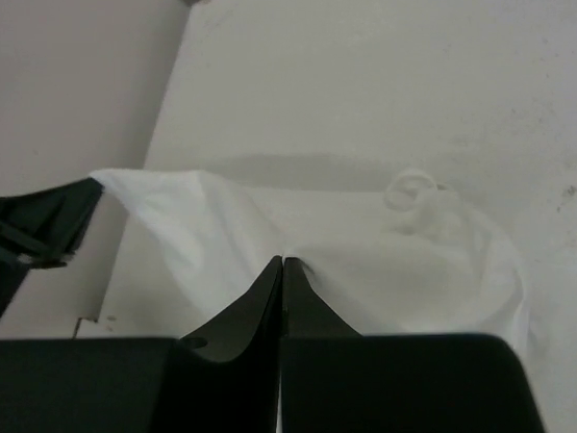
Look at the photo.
Operator: What's the depth of the spot at [51, 305] in this frame?
Robot: Around 76.8 cm.
Operator: Which one is more distant from the lens: the spot at [232, 87] or the spot at [300, 94]?
Robot: The farther one is the spot at [232, 87].
Operator: Give me the depth of the spot at [554, 329].
Robot: The depth is 32.6 cm.
Operator: Compute the depth of the spot at [339, 19] in camera coordinates.
Robot: It's 58.1 cm away.
Operator: What's the distance from my viewpoint to the spot at [189, 321]?
Robot: That's 60.6 cm.
Operator: Tell me how far it is between the spot at [300, 94] and the spot at [339, 19].
Robot: 12.1 cm or so.
Operator: Distance, the spot at [51, 305] to the spot at [232, 87]?
Robot: Just about 52.2 cm.
